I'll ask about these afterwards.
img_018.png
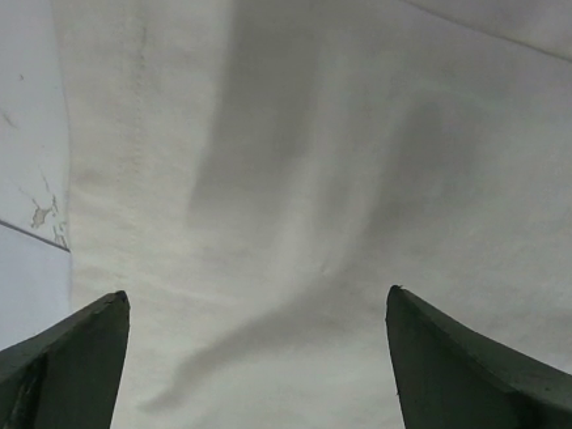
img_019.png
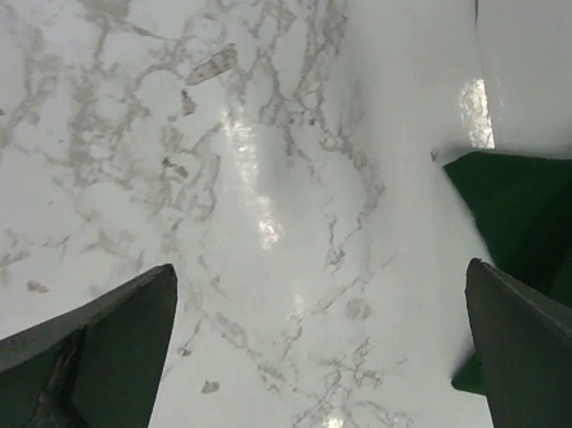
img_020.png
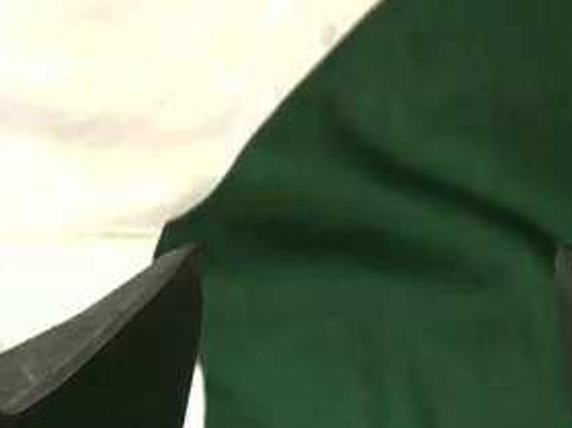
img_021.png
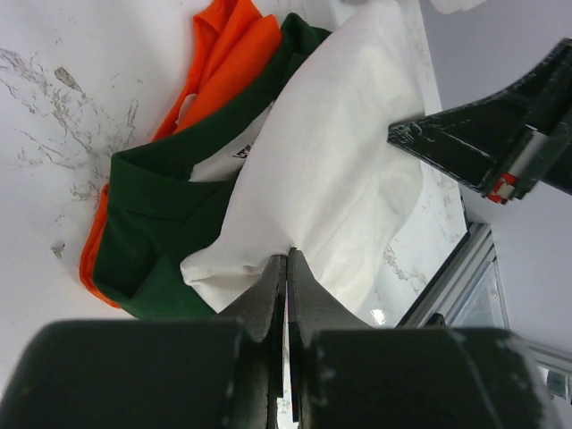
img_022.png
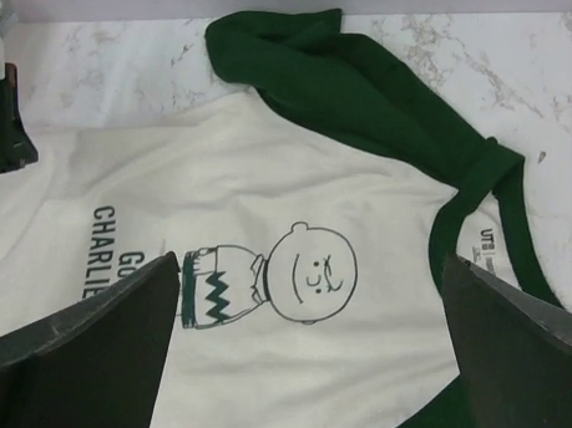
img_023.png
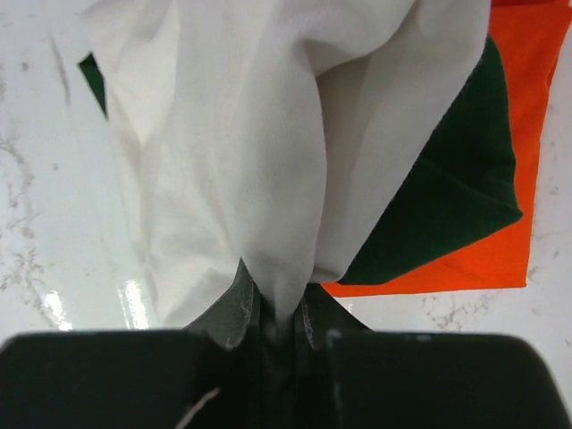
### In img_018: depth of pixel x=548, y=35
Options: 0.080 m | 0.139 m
0.139 m

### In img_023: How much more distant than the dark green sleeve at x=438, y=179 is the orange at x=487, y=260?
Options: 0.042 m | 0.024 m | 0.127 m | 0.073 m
0.042 m

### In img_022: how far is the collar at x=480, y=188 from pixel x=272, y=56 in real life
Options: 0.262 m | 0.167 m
0.262 m

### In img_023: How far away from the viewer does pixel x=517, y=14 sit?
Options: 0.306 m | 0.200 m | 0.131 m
0.200 m

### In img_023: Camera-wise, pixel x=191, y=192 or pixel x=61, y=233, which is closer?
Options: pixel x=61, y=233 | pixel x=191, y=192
pixel x=191, y=192

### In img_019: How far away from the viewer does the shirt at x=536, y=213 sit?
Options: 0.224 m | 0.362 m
0.224 m

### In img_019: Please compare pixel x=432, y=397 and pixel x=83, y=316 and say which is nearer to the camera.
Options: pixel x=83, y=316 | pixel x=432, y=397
pixel x=83, y=316

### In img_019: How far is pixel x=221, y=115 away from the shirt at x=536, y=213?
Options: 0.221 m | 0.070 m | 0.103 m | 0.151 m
0.151 m

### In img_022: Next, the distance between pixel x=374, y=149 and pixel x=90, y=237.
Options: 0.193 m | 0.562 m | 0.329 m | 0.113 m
0.329 m

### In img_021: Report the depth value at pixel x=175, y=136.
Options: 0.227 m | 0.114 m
0.227 m

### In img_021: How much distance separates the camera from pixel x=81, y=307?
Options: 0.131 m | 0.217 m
0.217 m

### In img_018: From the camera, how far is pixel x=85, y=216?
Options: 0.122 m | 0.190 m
0.190 m

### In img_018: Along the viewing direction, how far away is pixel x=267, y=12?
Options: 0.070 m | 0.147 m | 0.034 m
0.147 m

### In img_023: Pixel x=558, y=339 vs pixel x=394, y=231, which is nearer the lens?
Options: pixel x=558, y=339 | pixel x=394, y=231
pixel x=394, y=231

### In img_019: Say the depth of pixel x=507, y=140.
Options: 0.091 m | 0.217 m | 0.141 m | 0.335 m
0.217 m

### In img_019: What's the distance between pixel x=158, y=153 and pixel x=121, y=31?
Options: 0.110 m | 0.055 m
0.055 m

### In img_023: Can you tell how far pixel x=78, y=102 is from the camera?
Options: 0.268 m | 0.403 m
0.268 m

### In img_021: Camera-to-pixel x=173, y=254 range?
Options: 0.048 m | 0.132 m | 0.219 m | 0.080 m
0.219 m

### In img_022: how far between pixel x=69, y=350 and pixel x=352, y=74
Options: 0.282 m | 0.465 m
0.465 m

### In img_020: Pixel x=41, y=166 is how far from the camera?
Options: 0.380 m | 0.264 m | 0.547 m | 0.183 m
0.380 m

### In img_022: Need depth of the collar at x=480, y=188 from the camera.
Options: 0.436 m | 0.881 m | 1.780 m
0.436 m

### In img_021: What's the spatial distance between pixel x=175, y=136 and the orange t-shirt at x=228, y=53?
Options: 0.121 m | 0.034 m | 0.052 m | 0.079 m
0.079 m

